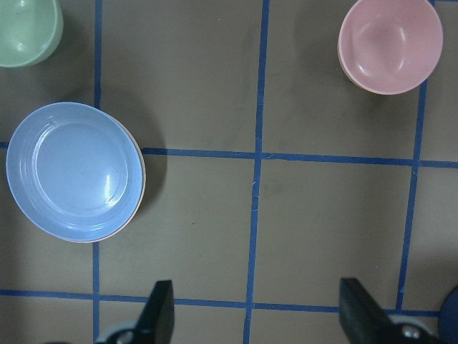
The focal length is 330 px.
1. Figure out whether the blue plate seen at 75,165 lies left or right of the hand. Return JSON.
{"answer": "left"}
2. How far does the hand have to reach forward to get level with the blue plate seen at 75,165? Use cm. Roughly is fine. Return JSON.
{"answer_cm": 35}
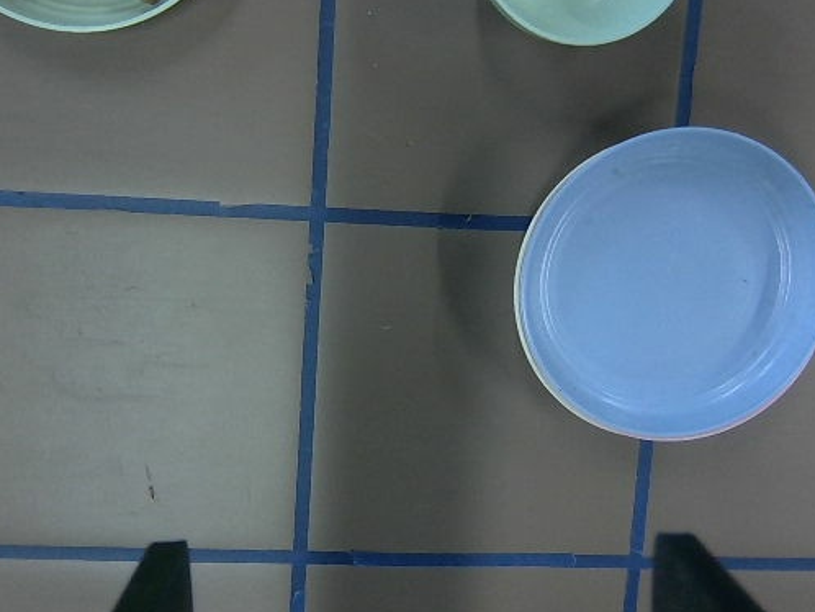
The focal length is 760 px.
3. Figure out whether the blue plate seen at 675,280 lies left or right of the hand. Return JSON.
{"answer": "right"}
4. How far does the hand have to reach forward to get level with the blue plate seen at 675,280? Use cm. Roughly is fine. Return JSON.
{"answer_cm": 36}
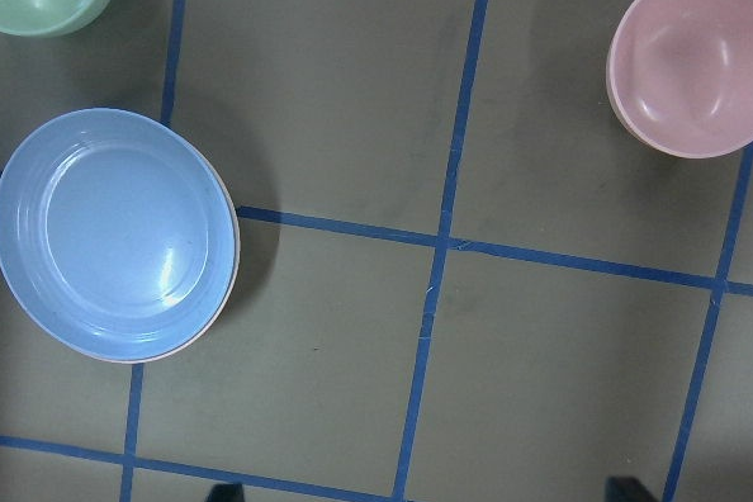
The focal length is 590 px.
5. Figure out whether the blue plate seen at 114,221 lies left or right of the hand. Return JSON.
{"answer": "left"}
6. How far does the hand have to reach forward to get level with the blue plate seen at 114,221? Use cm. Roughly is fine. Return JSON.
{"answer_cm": 35}
